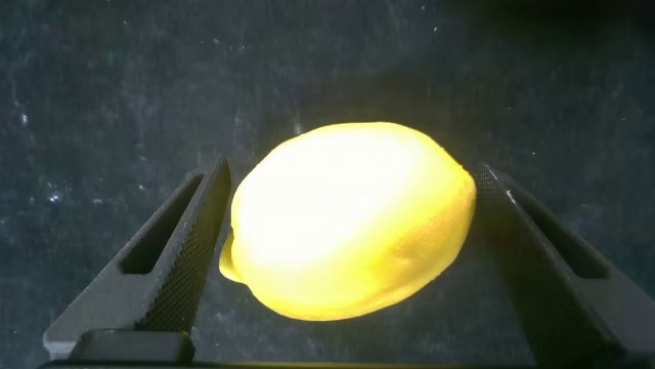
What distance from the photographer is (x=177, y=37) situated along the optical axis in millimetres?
134

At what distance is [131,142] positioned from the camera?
14.4 cm

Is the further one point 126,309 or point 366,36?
point 366,36

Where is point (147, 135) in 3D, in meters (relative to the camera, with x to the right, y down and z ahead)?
(-0.077, -0.023, 0.143)

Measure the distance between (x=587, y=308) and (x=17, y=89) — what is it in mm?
213

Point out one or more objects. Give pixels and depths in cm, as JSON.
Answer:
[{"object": "smooth yellow oval lemon", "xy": [352, 221], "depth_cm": 9.2}]

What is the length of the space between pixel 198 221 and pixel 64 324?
0.125ft

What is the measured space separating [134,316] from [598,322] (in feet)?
0.314

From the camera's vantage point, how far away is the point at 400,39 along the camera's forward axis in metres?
0.129

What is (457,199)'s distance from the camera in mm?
101

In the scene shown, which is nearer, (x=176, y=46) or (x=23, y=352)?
(x=176, y=46)

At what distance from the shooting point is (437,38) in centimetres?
12.9

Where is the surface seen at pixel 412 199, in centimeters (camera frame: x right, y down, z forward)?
(2.5, 0.3, 9.4)

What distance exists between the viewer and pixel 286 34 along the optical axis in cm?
13.1

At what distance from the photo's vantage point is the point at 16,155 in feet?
0.486

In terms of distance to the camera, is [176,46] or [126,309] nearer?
[126,309]

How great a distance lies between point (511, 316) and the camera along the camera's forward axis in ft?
0.499

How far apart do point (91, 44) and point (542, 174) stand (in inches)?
7.68
